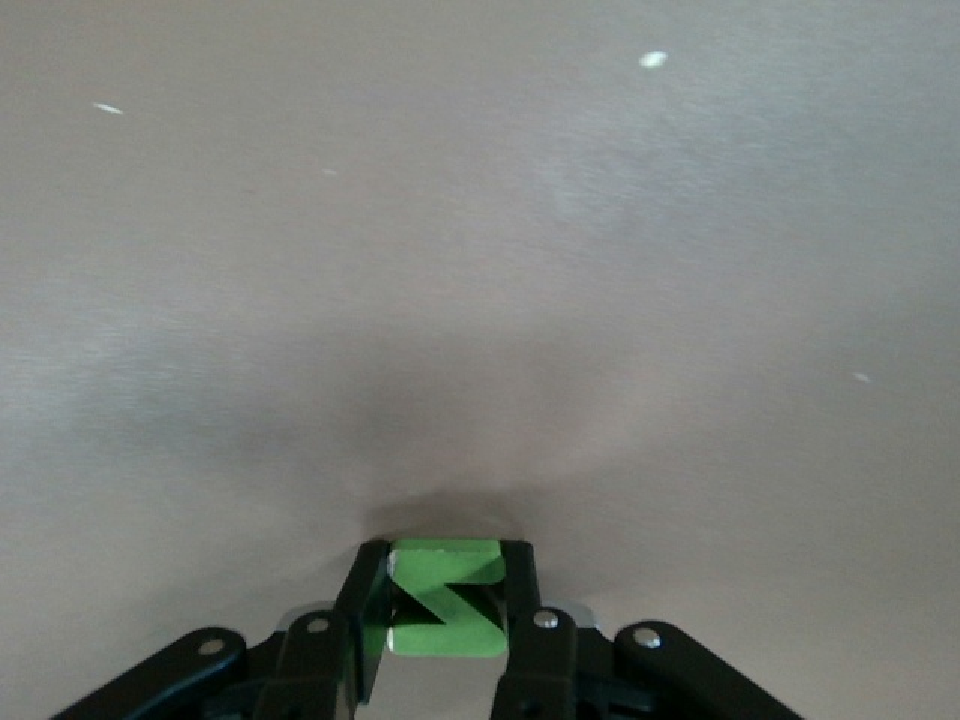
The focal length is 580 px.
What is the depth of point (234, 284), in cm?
14.8
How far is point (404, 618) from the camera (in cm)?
15.1
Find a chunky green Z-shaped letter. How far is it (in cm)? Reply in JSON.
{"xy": [444, 573], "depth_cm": 15.0}
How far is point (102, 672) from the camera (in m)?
0.161
